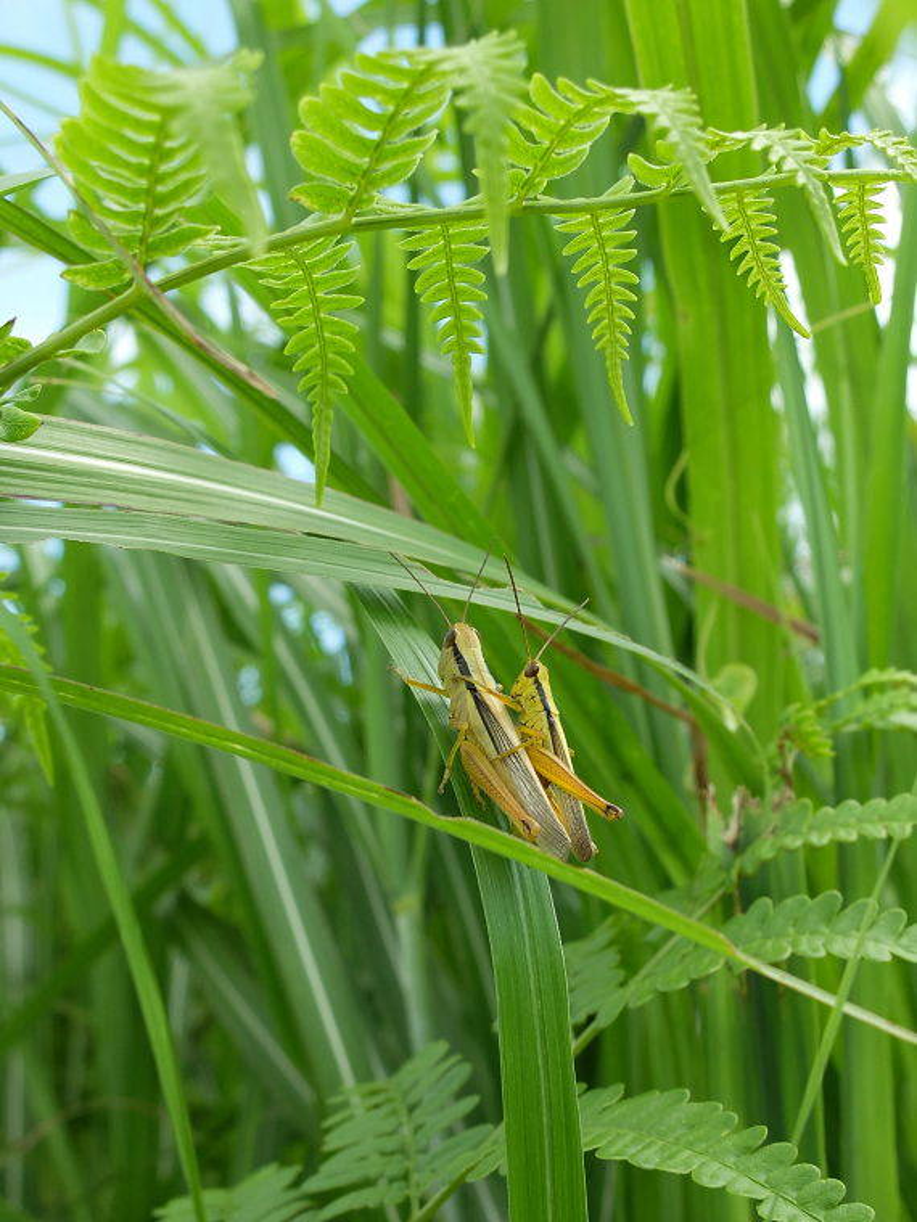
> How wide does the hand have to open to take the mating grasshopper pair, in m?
approximately 0.017 metres
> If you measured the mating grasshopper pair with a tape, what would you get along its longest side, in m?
approximately 0.045 metres
